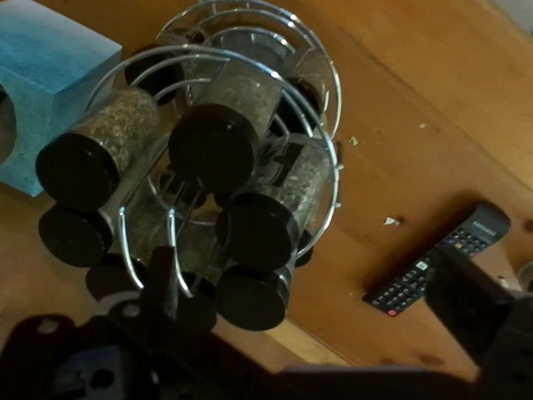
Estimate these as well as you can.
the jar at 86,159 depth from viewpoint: 247 mm
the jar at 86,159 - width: 38 mm
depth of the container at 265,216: 239 mm
